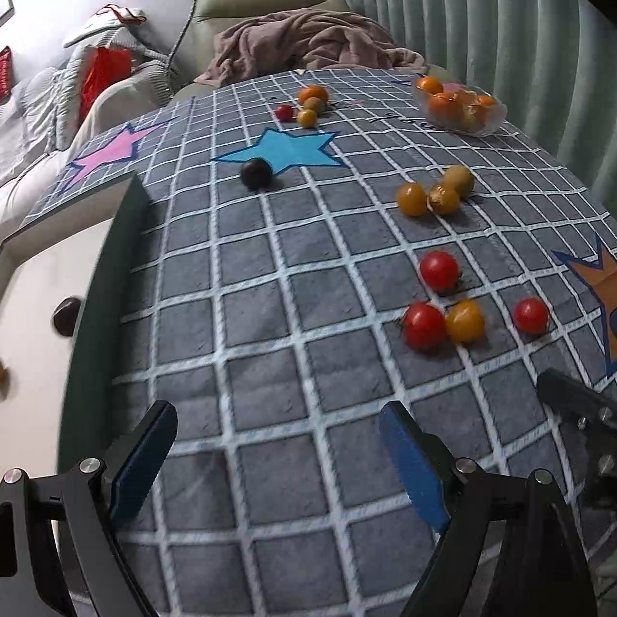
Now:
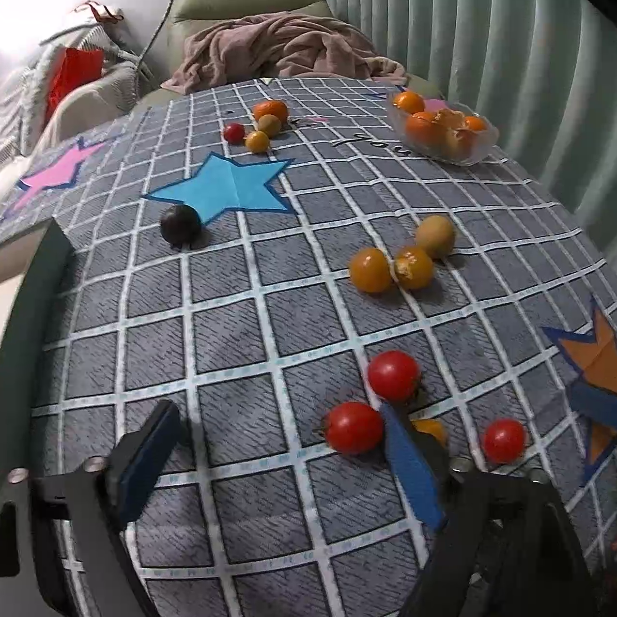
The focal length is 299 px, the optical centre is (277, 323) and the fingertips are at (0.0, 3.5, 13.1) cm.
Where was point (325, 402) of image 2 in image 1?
[390, 281]
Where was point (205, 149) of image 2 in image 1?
[260, 125]
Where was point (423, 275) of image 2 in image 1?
[451, 204]
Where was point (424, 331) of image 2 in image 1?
[456, 242]
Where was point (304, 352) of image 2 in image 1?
[369, 252]
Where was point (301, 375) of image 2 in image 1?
[370, 265]
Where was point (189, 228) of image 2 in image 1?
[265, 175]
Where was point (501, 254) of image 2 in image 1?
[513, 199]
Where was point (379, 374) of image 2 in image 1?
[428, 266]
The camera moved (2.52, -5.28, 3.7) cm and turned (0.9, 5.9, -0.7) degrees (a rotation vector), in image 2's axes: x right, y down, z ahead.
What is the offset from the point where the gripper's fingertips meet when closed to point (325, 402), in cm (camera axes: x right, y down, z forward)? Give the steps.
In image 1: (390, 281)
Lens distortion: small
Corrected for the turn = (390, 281) rotated by (-0.9, -5.9, 0.7) degrees = (356, 288)
Shift in y = 288 - 402 = -114 px
Pixels from centre = 288 - 323 = -35 px
Depth = (focal length * move down - pixels from centre * move ahead) / shift = (299 * (-5.28) - (-35) * 3.7) / (-114) = (-1578.72 - (-129.5)) / (-114) = -1449.22 / (-114) = 12.7 cm
Right of the camera ~ 2.1 cm
Down from the camera ~ 3.5 cm
From the fingertips = (right, down, depth) - fingertips = (2.1, 3.5, 12.7) - (0.0, 3.5, 13.1) = (2.1, 0.0, -0.4) cm
Would the fingertips close on that exact spot? maybe
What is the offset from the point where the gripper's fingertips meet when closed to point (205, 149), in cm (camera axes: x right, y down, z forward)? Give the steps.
In image 1: (260, 125)
Lens distortion: too large to triangulate
Depth by eye ~ 26.4 cm
Right of the camera ~ -7.5 cm
Down from the camera ~ -17.9 cm
From the fingertips = (right, down, depth) - fingertips = (-7.5, -17.9, 26.4) - (0.0, 3.5, 13.1) = (-7.5, -21.4, 13.3) cm
Would the fingertips close on that exact spot? no
